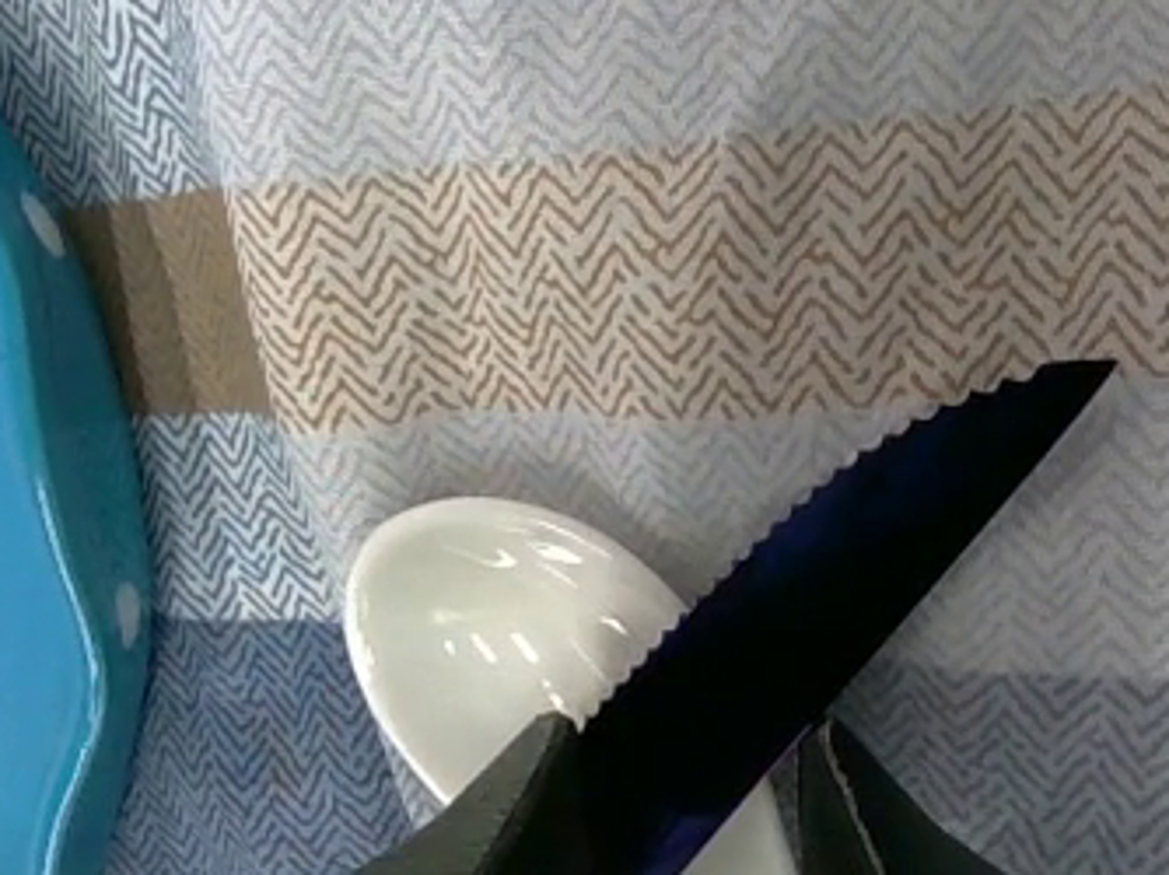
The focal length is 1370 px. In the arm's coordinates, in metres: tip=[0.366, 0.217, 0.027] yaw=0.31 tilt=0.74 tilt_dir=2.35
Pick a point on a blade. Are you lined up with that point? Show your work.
Blade: pixel (866, 554)
Where the gripper would land if lowered vertically: (693, 738)
Offset right in the picture ≈ 0.020 m
Offset up in the picture ≈ 0.023 m
Picture right, in the arm's axes = (cos(yaw), sin(yaw)) = (cos(0.31), sin(0.31)) = (0.952, 0.305)
Picture up, in the arm's axes = (-sin(yaw), cos(yaw)) = (-0.305, 0.952)
Move = offset right × picture right + offset up × picture up = 0.020 × (0.952, 0.305) + 0.023 × (-0.305, 0.952) = (0.012, 0.028) m
Target = tip + move = (0.366, 0.217) + (0.012, 0.028) = (0.378, 0.245) m
Distance to move = √(0.012² + 0.028²) = 0.030 m
Lined up (within 0.02 m)? 0.030 ≥ 0.02, so no
